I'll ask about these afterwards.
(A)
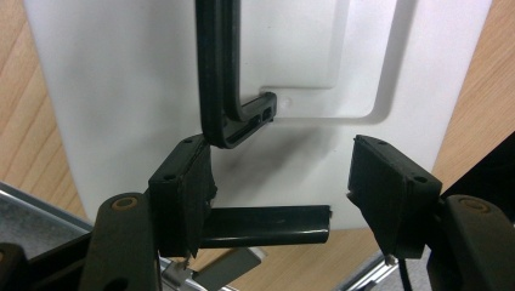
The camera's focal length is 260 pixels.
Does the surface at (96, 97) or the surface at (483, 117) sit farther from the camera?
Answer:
the surface at (483, 117)
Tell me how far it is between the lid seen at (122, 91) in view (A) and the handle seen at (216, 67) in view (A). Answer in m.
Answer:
0.063m
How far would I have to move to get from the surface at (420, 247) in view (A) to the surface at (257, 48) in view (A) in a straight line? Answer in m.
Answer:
0.090m
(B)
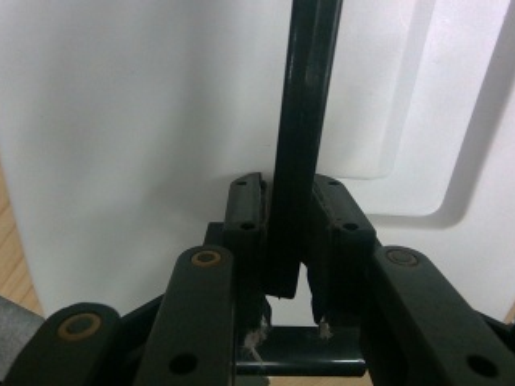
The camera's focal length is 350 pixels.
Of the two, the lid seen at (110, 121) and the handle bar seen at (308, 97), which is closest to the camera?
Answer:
the handle bar
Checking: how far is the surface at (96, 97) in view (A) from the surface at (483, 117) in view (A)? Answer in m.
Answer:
0.210m
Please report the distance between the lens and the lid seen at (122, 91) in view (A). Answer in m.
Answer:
0.110m
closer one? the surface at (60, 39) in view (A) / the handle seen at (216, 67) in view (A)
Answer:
the handle seen at (216, 67) in view (A)
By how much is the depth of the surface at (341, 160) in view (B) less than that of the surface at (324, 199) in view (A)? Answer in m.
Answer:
0.031m
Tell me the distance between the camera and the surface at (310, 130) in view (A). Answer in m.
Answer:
0.125m
